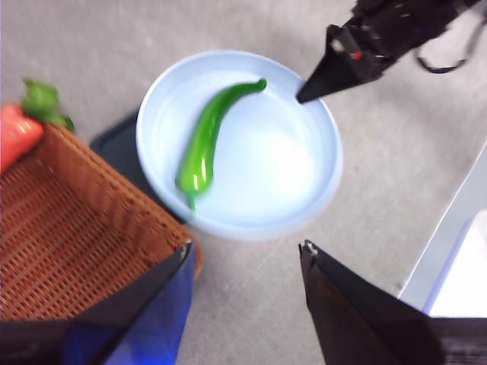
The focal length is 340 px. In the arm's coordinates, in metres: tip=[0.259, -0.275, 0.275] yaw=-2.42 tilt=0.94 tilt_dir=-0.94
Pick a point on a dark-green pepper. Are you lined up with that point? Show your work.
Dark-green pepper: pixel (195, 176)
Where the gripper would land if it went straight down: (221, 349)
Error right in the picture ≈ -0.033 m
Error up in the picture ≈ 0.114 m
Picture right, in the arm's axes = (cos(yaw), sin(yaw)) = (cos(-2.42), sin(-2.42)) = (-0.751, -0.661)
Picture up, in the arm's axes = (-sin(yaw), cos(yaw)) = (0.661, -0.751)
Move = error right * picture right + error up * picture up = -0.033 * (-0.751, -0.661) + 0.114 * (0.661, -0.751) = (0.100, -0.064) m
Target = tip + move = (0.259, -0.275) + (0.100, -0.064) = (0.359, -0.339) m
Length of the move = sqrt(0.100^2 + (-0.064)^2) = 0.119 m
Lined up (within 0.02 m)? 0.119 >= 0.02, so no
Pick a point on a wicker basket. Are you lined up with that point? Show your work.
Wicker basket: pixel (81, 232)
Where the gripper would land if it went straight down: (221, 349)
Error right in the picture ≈ -0.155 m
Error up in the picture ≈ 0.111 m
Picture right, in the arm's axes = (cos(yaw), sin(yaw)) = (cos(-2.42), sin(-2.42)) = (-0.751, -0.661)
Picture up, in the arm's axes = (-sin(yaw), cos(yaw)) = (0.661, -0.751)
Move = error right * picture right + error up * picture up = -0.155 * (-0.751, -0.661) + 0.111 * (0.661, -0.751) = (0.190, 0.019) m
Target = tip + move = (0.259, -0.275) + (0.190, 0.019) = (0.449, -0.256) m
Length of the move = sqrt(0.190^2 + 0.019^2) = 0.191 m
Lined up (within 0.02 m)? 0.191 >= 0.02, so no
